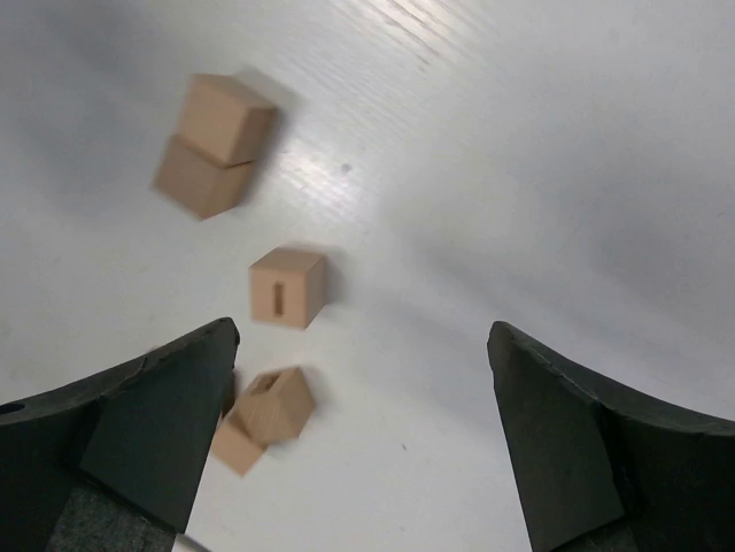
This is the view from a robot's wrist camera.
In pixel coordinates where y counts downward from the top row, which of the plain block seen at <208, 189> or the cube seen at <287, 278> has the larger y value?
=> the cube
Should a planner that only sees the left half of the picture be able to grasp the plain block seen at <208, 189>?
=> yes
